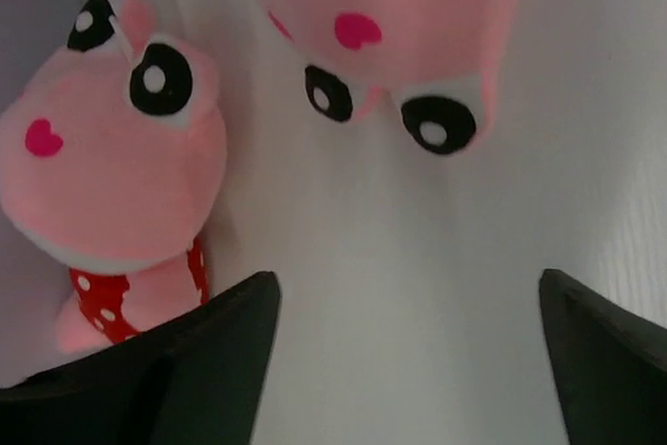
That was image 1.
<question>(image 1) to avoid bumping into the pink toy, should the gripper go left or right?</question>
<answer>Right</answer>
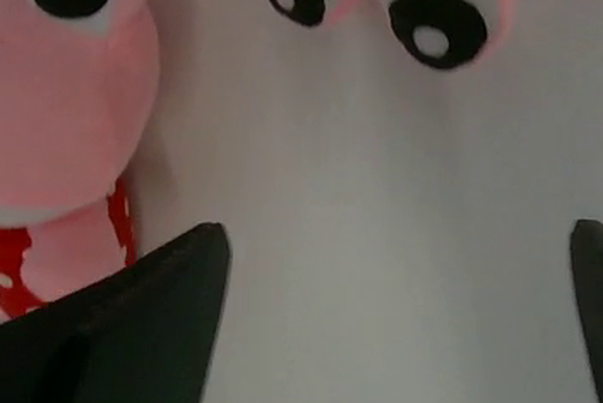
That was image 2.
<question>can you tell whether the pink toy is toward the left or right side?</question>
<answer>Left</answer>
